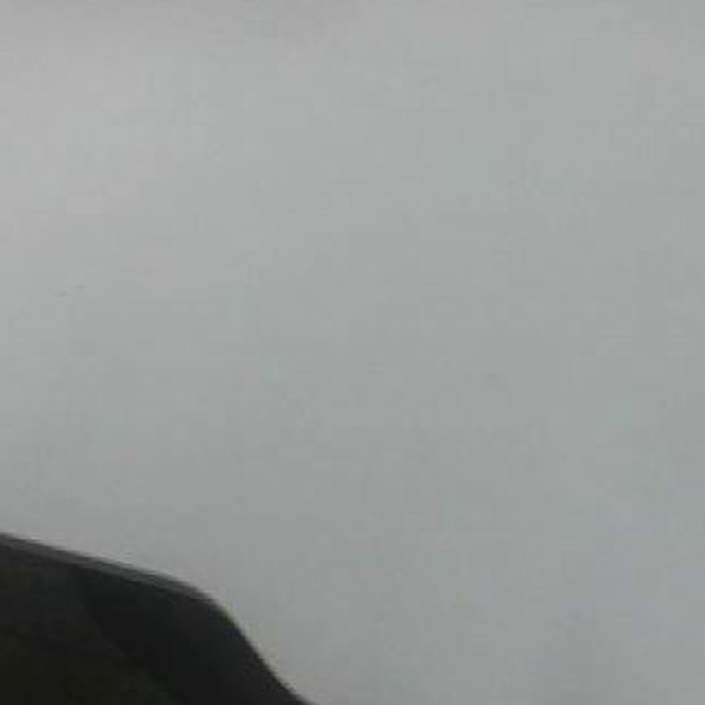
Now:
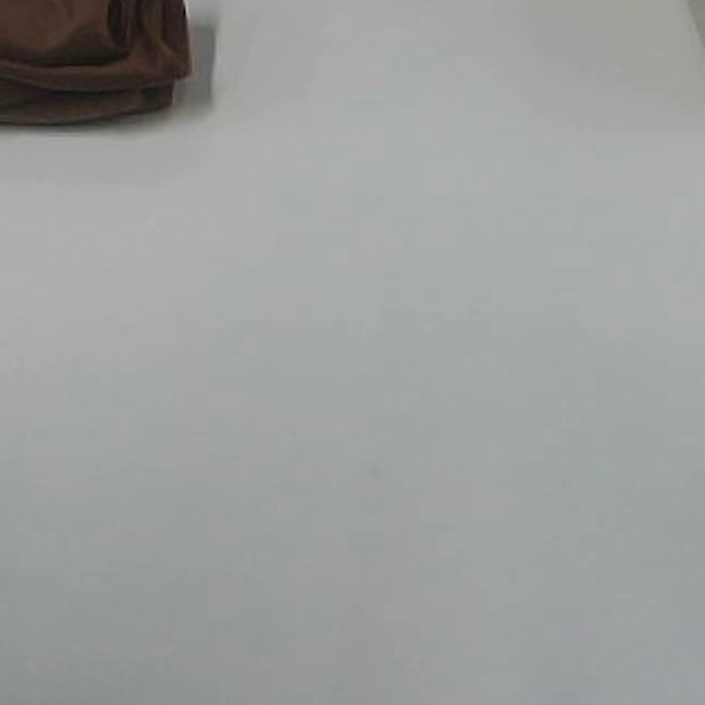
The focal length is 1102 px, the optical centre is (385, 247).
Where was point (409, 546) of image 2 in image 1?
[515, 460]
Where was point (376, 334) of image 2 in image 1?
[508, 235]
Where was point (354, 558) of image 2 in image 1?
[457, 462]
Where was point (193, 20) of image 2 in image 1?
out of view
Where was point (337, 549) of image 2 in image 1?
[440, 451]
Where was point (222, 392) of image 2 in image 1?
[342, 273]
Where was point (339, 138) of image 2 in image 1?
[494, 17]
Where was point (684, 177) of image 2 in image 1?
out of view
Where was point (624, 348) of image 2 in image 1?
out of view
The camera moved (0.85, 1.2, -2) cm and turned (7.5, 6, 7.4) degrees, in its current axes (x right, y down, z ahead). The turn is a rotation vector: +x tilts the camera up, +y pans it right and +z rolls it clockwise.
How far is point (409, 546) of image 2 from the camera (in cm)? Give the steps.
In image 1: (515, 460)
Lens distortion: small
Corrected for the turn = (515, 460) rotated by (-7.5, -6, -7.4) degrees = (438, 600)
Shift in y = 600 - 546 = 54 px
Pixels from centre = 600 - 247 = 353 px
Depth = (focal length · move down - pixels from centre · move ahead) / shift = (1102 · 1.2 - 353 · (-2)) / 54 = (1322.4 - (-706)) / 54 = 2028.4 / 54 = 37.6 cm
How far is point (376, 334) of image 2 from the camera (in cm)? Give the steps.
In image 1: (508, 235)
Lens distortion: small
Corrected for the turn = (508, 235) rotated by (-7.5, -6, -7.4) degrees = (399, 371)
Shift in y = 371 - 334 = 37 px
Pixels from centre = 371 - 247 = 124 px
Depth = (focal length · move down - pixels from centre · move ahead) / shift = (1102 · 1.2 - 124 · (-2)) / 37 = (1322.4 - (-248)) / 37 = 1570.4 / 37 = 42.4 cm
